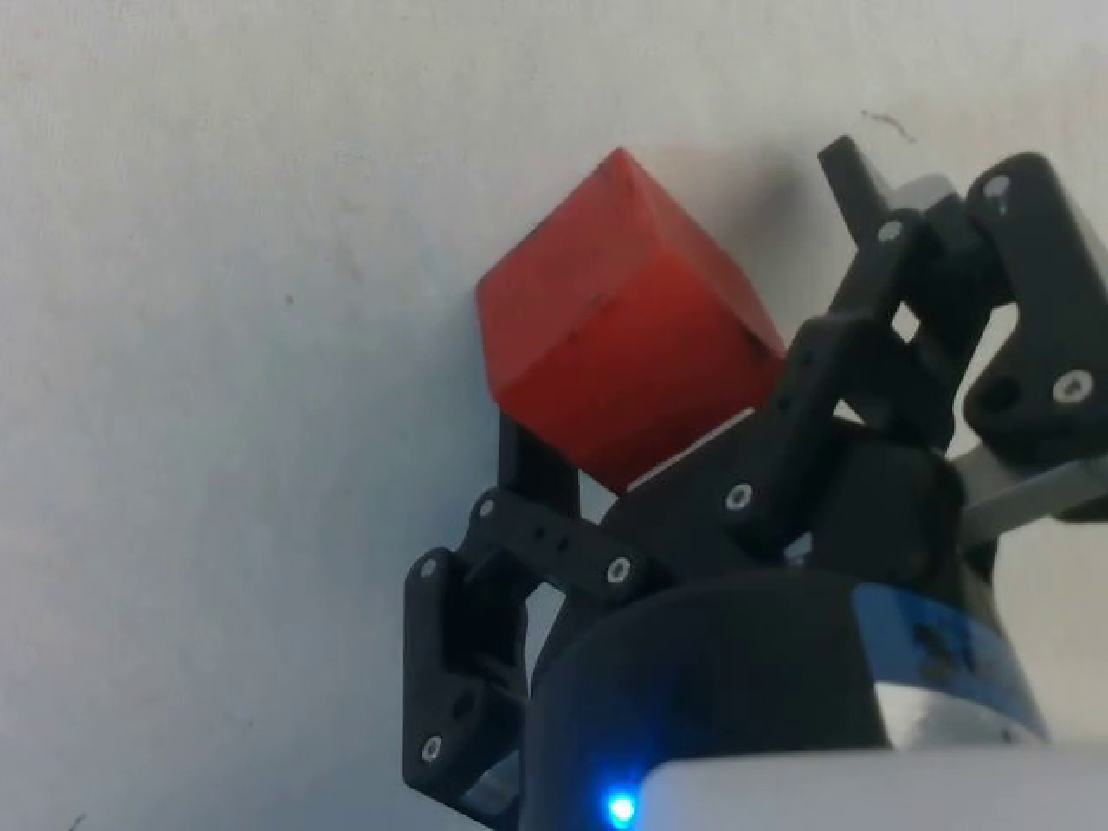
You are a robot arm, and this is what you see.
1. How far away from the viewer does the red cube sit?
208 mm
